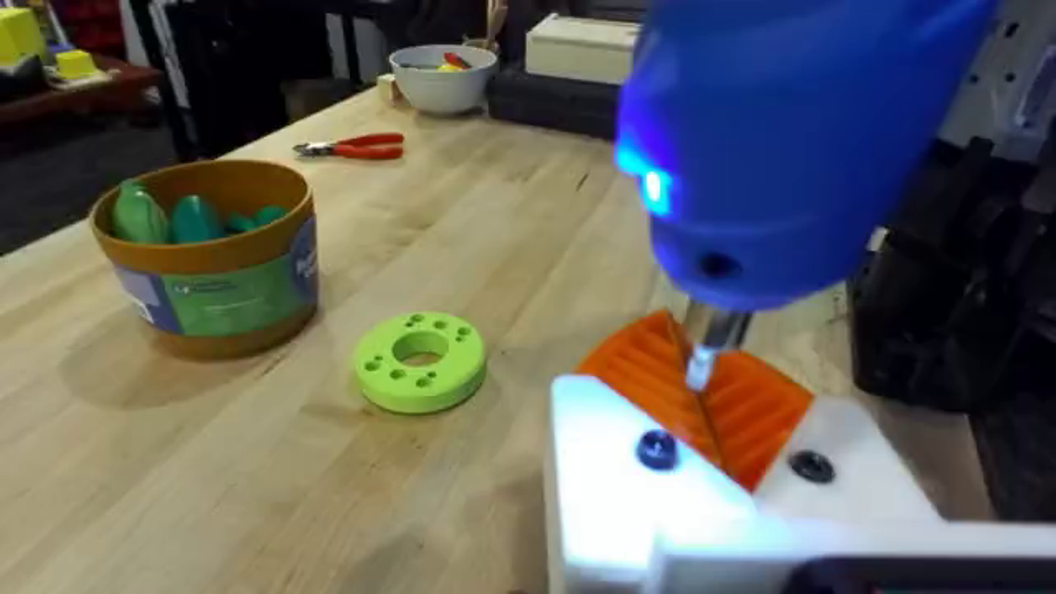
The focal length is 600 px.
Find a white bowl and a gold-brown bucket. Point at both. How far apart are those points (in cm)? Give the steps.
White bowl: pixel (441, 75), depth: about 80.0 cm
Gold-brown bucket: pixel (208, 248), depth: about 36.5 cm
Difference in the image plane: about 28.2 cm
Depth difference = 80.0 - 36.5 = 43.5 cm
Straight-line distance = sqrt(difference in the image plane^2 + depth difference^2) = sqrt(28.2^2 + 43.5^2) = 51.8 cm
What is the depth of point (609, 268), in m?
0.539
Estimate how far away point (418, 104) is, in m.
0.848
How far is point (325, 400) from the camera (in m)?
0.396
